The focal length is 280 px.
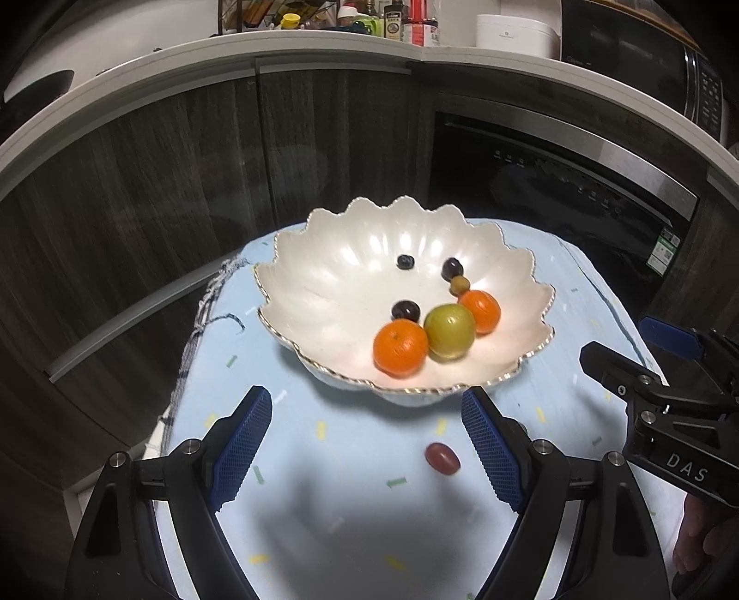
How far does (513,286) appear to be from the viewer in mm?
281

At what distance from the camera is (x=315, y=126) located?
1.409 ft

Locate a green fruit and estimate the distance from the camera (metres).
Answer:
(449,331), 0.227 metres

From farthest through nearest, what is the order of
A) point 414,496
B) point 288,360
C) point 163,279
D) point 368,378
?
point 163,279, point 288,360, point 368,378, point 414,496

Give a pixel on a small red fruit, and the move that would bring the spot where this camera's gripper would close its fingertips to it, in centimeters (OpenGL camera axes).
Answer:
(442, 458), offset (5.6, -6.9, -4.9)

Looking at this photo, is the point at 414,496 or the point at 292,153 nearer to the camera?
the point at 414,496

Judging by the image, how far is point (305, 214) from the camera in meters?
0.54

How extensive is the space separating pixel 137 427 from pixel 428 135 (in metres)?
1.00

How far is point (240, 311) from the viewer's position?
29.6cm

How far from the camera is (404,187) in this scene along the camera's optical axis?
2.223 feet

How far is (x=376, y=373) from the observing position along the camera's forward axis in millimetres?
236

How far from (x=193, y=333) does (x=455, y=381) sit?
271 mm

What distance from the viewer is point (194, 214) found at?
385 mm

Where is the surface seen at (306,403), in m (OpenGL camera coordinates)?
(-0.048, -0.074, -0.225)

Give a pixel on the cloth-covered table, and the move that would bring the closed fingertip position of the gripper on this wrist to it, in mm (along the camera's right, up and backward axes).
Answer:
[323, 508], offset (-29, -102, -34)

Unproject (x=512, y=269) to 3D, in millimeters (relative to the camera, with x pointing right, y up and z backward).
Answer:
(166, 50, -286)

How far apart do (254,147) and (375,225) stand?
0.839ft

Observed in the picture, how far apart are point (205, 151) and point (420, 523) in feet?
1.70

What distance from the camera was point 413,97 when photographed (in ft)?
1.68

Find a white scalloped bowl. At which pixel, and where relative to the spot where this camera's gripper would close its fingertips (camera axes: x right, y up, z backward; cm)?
(332, 286), offset (-3.6, 6.5, -18.7)

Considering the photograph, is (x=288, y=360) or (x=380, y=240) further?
(x=380, y=240)
